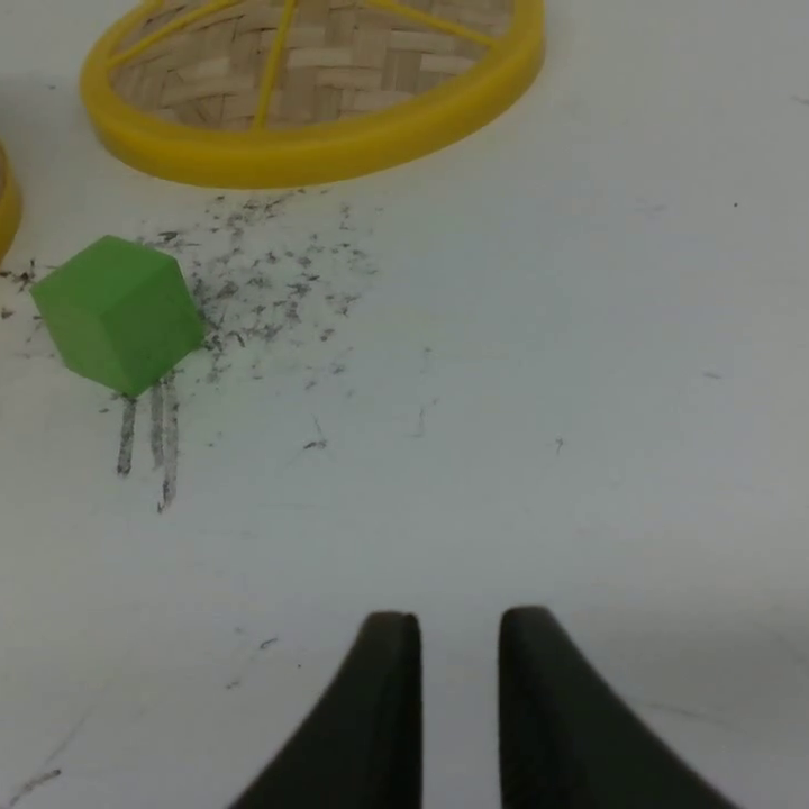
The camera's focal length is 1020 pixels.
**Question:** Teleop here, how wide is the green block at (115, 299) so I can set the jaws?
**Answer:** 50 mm.

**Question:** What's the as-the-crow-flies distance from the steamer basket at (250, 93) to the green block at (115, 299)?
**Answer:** 158 mm.

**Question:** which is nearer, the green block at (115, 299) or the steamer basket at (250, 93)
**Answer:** The green block.

